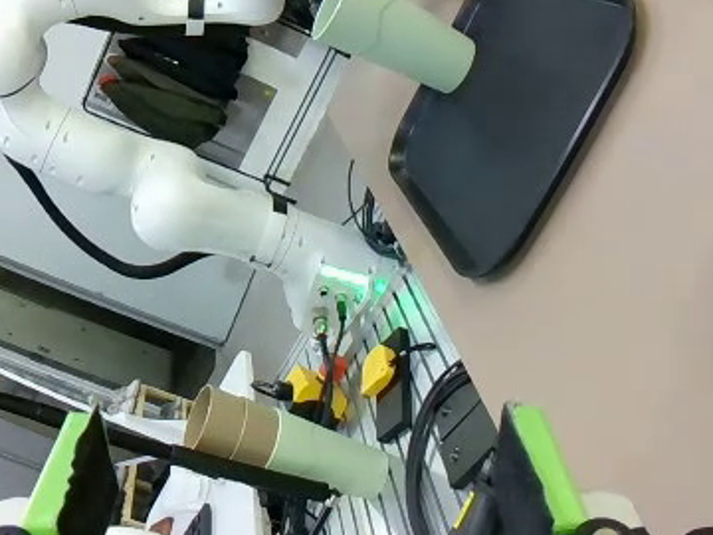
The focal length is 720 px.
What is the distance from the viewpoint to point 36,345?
17.031 feet

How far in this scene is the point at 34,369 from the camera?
4.891 metres

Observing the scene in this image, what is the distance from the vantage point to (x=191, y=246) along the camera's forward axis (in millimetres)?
1013

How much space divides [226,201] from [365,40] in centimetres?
39.6

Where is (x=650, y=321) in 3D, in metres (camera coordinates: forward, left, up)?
(0.390, -0.170, -0.033)

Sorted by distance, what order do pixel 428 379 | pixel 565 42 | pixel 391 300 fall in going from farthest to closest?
pixel 391 300 → pixel 428 379 → pixel 565 42

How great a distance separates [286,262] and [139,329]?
474.1 cm

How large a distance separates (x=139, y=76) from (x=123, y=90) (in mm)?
131

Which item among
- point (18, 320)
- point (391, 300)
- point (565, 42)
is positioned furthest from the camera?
point (18, 320)

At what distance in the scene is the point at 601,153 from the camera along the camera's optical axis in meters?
0.485

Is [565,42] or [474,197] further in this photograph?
[474,197]

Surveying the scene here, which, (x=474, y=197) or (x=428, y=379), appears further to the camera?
(x=428, y=379)

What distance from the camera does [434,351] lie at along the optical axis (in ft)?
2.917

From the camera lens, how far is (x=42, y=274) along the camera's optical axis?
14.406ft

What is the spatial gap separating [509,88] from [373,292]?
49.9 cm

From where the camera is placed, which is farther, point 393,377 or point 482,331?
point 393,377

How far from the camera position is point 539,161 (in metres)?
0.552

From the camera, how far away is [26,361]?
4948 mm

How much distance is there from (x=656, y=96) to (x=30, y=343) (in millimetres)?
5512

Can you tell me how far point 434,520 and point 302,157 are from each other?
4028 millimetres

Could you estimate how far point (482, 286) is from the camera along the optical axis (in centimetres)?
57.0

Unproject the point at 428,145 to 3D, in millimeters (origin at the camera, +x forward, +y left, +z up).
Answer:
(758, -78, 129)

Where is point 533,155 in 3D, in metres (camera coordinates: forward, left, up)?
(0.562, -0.144, 0.088)
